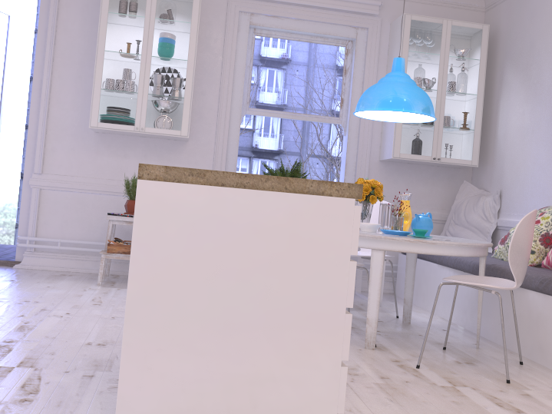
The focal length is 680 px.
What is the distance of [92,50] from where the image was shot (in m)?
6.03

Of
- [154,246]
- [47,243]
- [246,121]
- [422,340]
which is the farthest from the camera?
[246,121]

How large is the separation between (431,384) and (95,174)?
3895mm

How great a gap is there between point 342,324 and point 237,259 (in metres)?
0.37

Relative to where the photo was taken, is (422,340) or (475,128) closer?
(422,340)

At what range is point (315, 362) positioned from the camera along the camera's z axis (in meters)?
2.00

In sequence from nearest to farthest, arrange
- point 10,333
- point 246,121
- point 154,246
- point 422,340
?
1. point 154,246
2. point 10,333
3. point 422,340
4. point 246,121

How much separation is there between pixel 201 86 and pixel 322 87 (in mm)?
1159

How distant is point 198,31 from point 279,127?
13.0 feet

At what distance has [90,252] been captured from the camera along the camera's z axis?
6.06m

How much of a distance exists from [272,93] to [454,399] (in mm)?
4066

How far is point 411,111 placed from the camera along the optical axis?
14.3 feet

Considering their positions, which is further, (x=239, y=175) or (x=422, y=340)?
(x=422, y=340)

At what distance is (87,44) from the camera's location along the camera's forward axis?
6018 millimetres

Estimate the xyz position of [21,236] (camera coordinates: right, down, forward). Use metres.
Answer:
(-2.22, 0.25, 6.01)

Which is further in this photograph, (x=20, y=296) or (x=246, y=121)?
(x=246, y=121)

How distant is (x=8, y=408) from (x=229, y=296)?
0.95 meters

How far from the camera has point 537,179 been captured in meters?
5.34

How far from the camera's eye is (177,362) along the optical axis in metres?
1.95

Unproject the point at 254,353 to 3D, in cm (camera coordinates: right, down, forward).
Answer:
(-6, 42, 198)

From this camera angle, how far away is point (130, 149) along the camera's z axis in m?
6.09

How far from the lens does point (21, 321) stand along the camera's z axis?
147 inches

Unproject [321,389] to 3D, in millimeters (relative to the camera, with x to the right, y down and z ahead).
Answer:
(133, 531, 2007)
